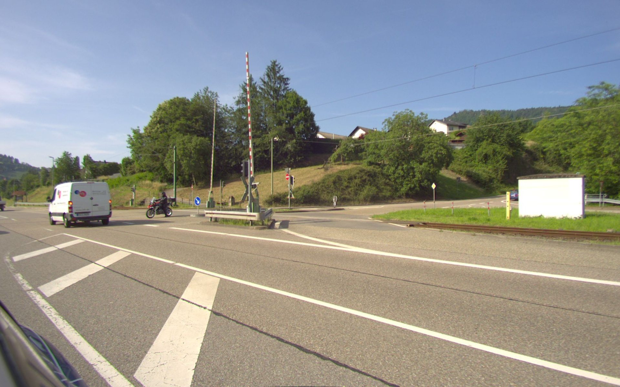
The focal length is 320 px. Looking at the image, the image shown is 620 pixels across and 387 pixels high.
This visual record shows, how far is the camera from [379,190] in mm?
49064

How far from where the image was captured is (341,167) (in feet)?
171

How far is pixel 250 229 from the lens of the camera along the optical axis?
1329cm

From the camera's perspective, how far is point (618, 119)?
2970 centimetres

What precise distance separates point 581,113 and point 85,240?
4066cm

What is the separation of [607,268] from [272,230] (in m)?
9.67

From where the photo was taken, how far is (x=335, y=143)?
67027 mm

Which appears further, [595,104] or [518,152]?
[518,152]

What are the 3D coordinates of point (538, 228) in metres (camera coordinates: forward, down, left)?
(14.20, 1.54, -10.30)

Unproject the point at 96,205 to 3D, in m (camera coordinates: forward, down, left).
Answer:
(15.78, 0.63, 10.23)

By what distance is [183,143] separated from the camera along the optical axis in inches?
2080

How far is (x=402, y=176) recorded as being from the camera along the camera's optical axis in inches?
1999

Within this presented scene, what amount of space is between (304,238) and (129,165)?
80.2 m

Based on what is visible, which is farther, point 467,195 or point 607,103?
point 467,195

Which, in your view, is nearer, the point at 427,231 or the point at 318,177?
the point at 427,231

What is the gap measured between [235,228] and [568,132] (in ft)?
114

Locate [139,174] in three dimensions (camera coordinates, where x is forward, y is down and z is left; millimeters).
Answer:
(72312, -3911, 37262)

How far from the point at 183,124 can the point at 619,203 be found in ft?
193

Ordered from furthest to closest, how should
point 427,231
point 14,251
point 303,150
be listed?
point 303,150, point 427,231, point 14,251

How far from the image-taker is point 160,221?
19401 mm

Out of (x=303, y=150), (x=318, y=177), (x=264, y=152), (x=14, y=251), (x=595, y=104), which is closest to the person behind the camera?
(x=14, y=251)

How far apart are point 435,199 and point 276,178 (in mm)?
26877

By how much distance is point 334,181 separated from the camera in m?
46.4
